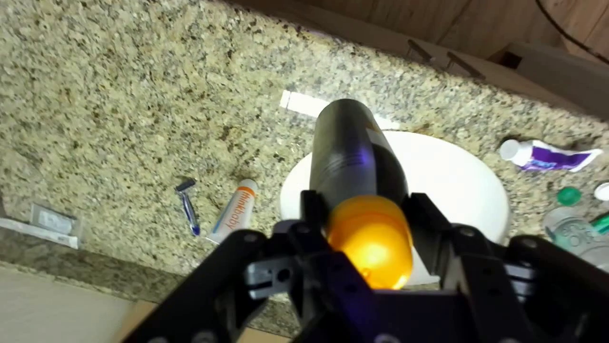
[INFO] the bottle at <345, 152> distance from lens: 0.186 m.
[INFO] distant one of the spot at pixel <361, 216>, the spot at pixel <448, 26>: The spot at pixel <448, 26>.
[INFO] depth of the spot at pixel <265, 80>: 0.535 m.
[INFO] nearer item, the spot at pixel <256, 186> vs the spot at pixel <376, 55>: The spot at pixel <376, 55>.
[INFO] the spot at pixel <516, 130> depth: 0.532 m.
[INFO] the spot at pixel <451, 165> observed depth: 0.573 m.
[INFO] Euclidean the bottle at <345, 152>–the spot at pixel <448, 26>: 1.323 m.
